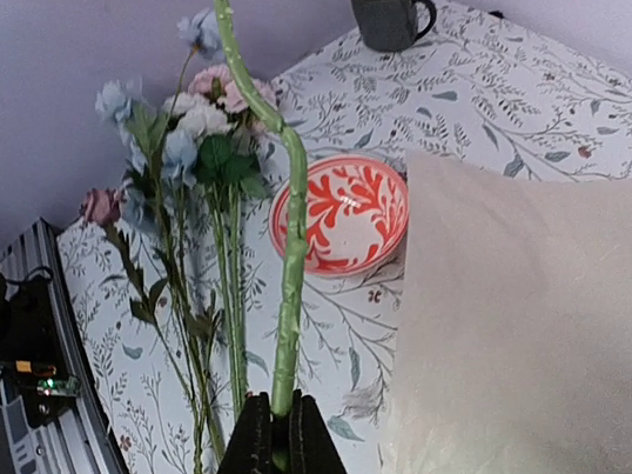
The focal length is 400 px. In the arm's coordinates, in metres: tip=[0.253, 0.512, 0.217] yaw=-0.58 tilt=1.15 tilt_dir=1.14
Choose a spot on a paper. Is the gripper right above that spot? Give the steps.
Paper: pixel (520, 391)
Going straight down, the gripper lands at: (281, 412)
Gap right in the image ≈ 0.112 m
Gap up in the image ≈ 0.022 m
Image right, in the arm's axes = (cos(yaw), sin(yaw)) = (cos(-0.58), sin(-0.58)) = (0.836, -0.548)
Image up, in the arm's axes = (-sin(yaw), cos(yaw)) = (0.548, 0.836)
Move = gap right × image right + gap up × image up = 0.112 × (0.836, -0.548) + 0.022 × (0.548, 0.836) = (0.106, -0.043) m
Target = tip + move = (0.253, 0.512) + (0.106, -0.043) = (0.359, 0.469) m
Distance to move = √(0.106² + (-0.043)²) = 0.114 m
Lined up (within 0.02 m)? 0.114 ≥ 0.02, so no
